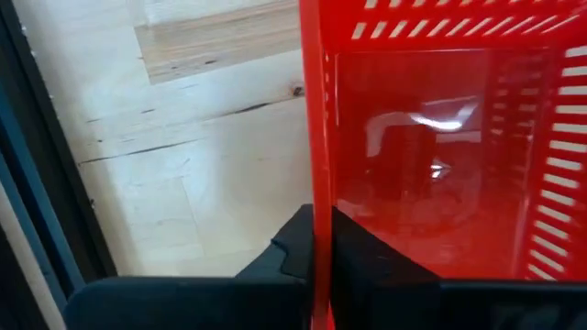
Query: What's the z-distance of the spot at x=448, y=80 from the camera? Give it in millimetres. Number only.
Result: 127
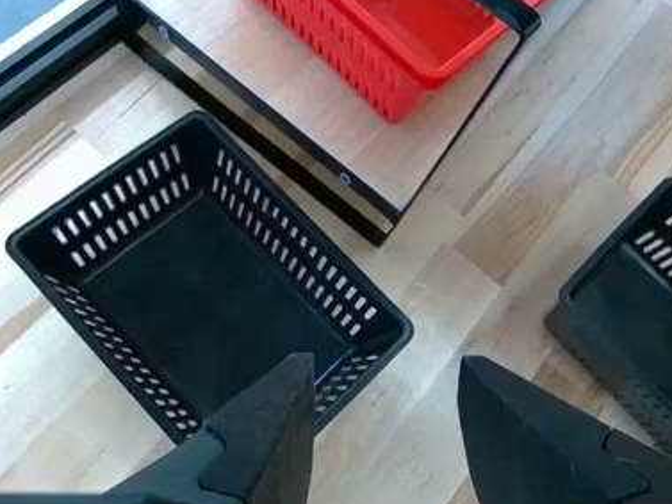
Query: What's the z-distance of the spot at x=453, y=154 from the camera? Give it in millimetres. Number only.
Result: 380
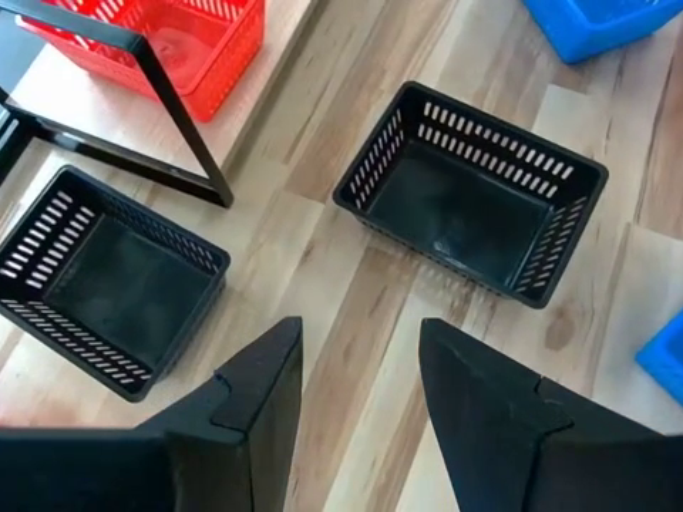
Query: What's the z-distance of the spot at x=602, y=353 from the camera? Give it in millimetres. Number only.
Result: 337
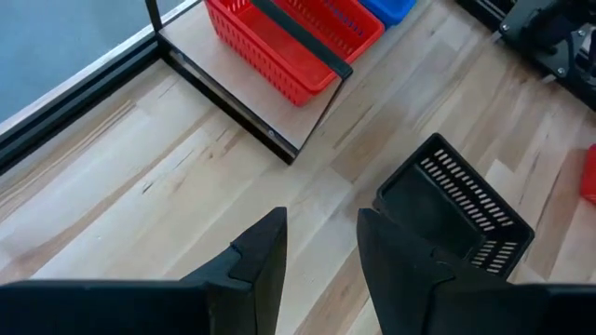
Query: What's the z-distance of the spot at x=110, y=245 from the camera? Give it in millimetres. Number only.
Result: 297
